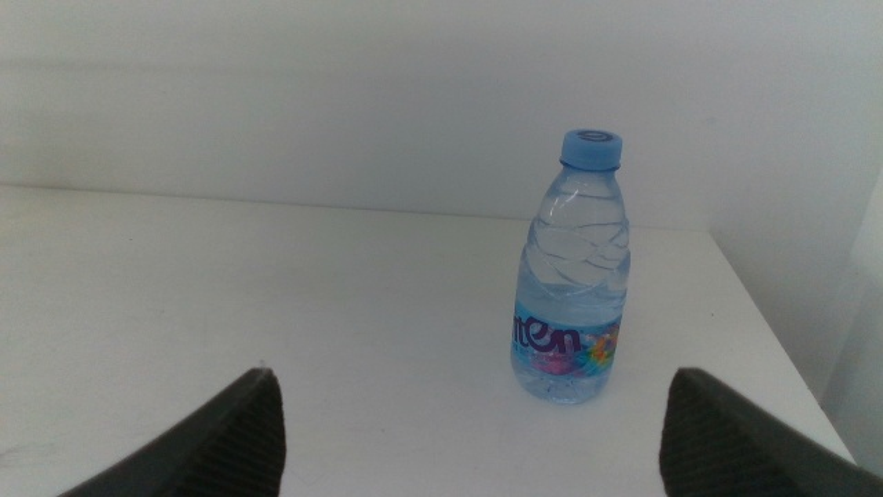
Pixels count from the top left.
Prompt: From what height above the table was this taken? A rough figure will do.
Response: 253 millimeters

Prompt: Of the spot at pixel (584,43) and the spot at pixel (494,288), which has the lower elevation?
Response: the spot at pixel (494,288)

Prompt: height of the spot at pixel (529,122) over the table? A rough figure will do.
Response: 104 millimeters

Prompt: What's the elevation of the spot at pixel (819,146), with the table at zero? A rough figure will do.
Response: 98 millimeters

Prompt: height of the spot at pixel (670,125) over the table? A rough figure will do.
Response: 109 millimeters

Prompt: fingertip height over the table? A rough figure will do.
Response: 174 millimeters

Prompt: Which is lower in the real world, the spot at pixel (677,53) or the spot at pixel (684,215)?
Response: the spot at pixel (684,215)

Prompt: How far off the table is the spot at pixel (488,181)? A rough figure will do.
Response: 40 millimeters

